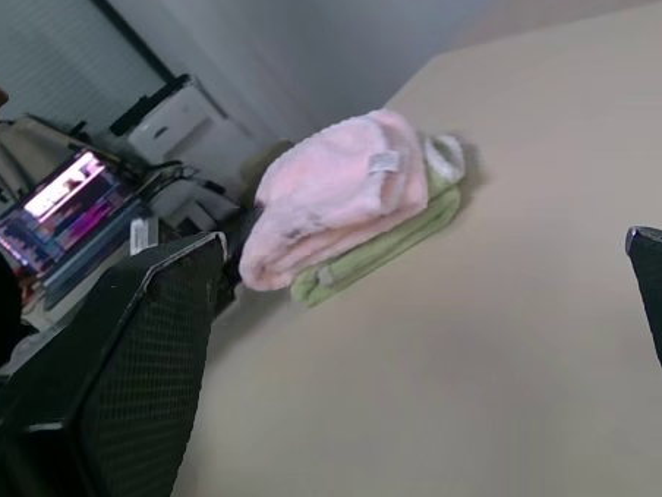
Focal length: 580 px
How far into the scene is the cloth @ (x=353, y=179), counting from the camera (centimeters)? 45.3 cm
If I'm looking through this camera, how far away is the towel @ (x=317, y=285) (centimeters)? 49.1 cm
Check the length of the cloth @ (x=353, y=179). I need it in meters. 0.161 m
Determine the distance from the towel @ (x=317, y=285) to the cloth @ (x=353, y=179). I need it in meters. 0.100 m
